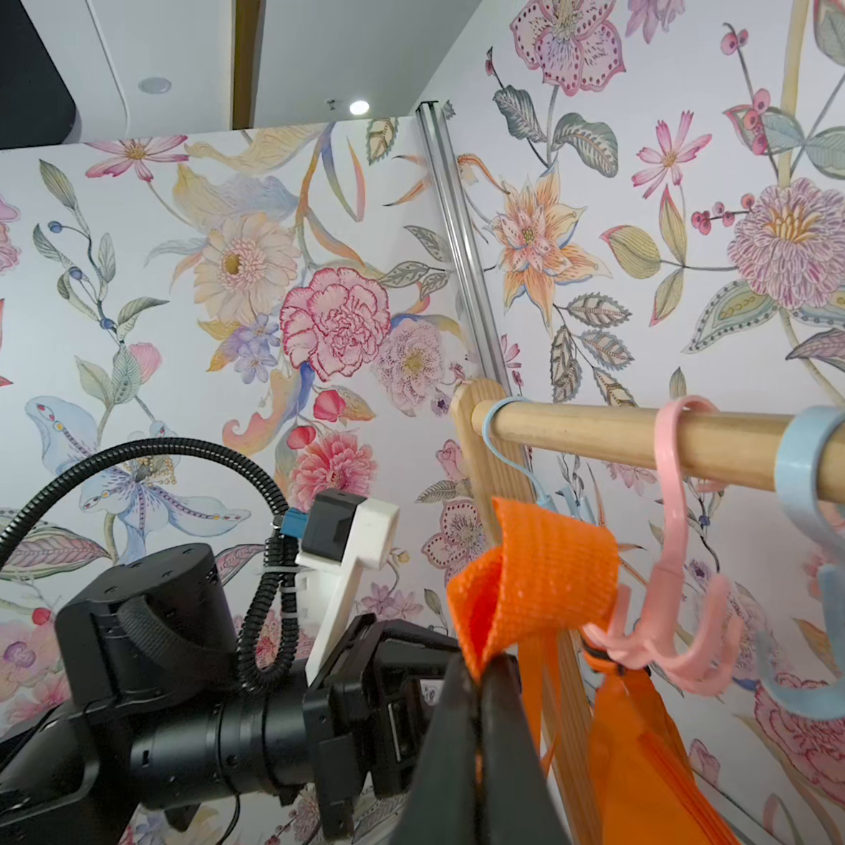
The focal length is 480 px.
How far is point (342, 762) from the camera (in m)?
0.22
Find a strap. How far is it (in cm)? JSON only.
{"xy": [193, 660], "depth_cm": 23.2}
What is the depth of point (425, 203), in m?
0.75
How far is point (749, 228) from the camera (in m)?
0.41
